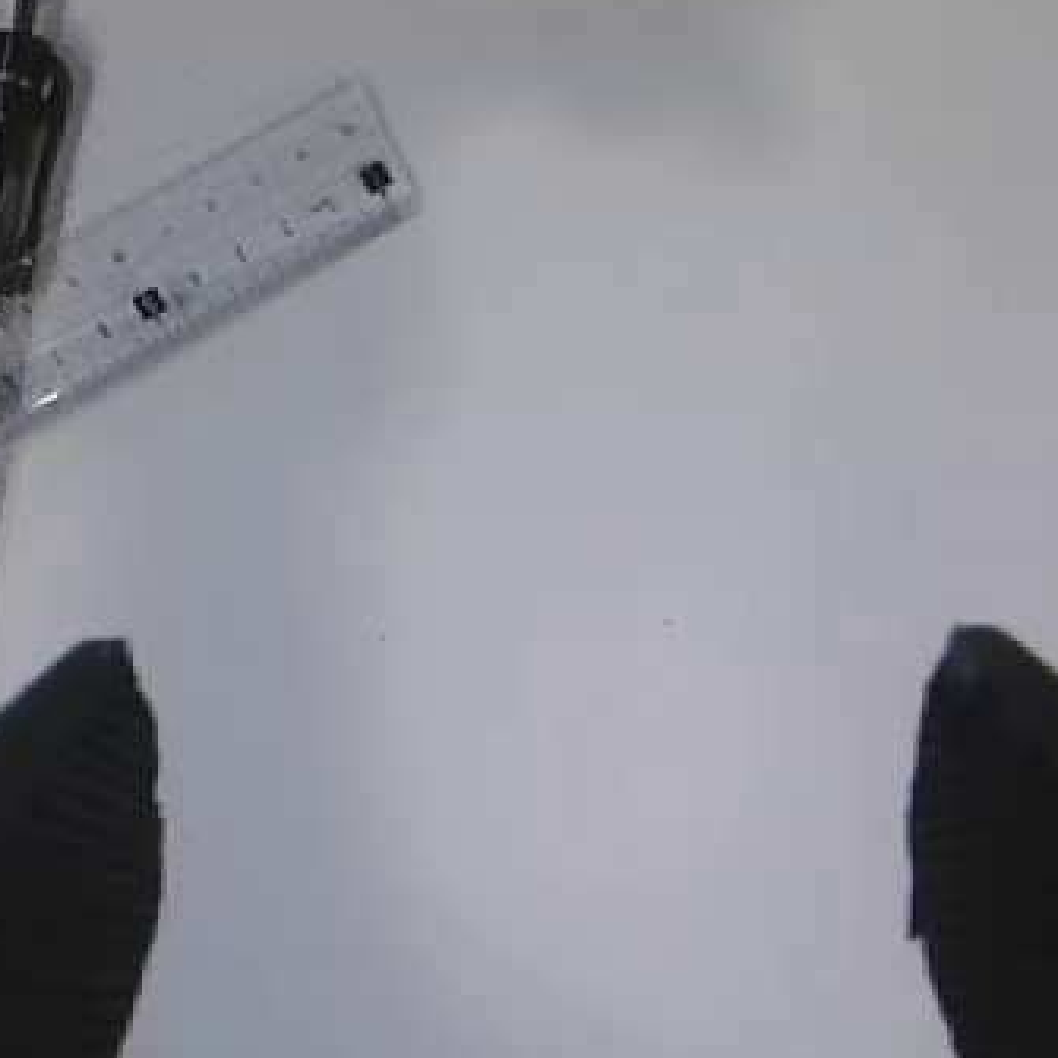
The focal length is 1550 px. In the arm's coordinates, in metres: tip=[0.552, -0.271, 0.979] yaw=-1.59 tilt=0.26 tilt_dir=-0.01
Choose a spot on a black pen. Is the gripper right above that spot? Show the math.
Black pen: pixel (26, 90)
Going straight down, the gripper lands at: (514, 329)
Offset right in the picture ≈ -0.092 m
Offset up in the picture ≈ 0.046 m
Picture right, in the arm's axes = (cos(yaw), sin(yaw)) = (cos(-1.59), sin(-1.59)) = (-0.019, -1.000)
Picture up, in the arm's axes = (-sin(yaw), cos(yaw)) = (1.000, -0.019)
Move = offset right × picture right + offset up × picture up = -0.092 × (-0.019, -1.000) + 0.046 × (1.000, -0.019) = (0.048, 0.091) m
Goal = tip + move = (0.552, -0.271) + (0.048, 0.091) = (0.600, -0.180) m
Distance to move = √(0.048² + 0.091²) = 0.103 m
Lined up (within 0.02 m)? 0.103 ≥ 0.02, so no
